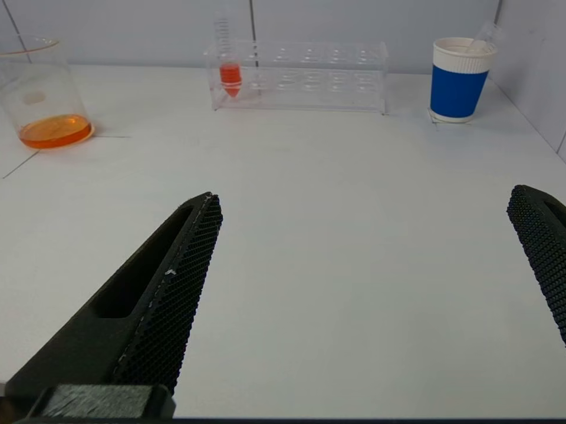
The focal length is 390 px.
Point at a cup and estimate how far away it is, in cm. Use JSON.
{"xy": [459, 65], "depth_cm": 45.2}
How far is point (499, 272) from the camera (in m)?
0.30
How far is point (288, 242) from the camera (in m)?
0.32
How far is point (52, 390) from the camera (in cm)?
6.1
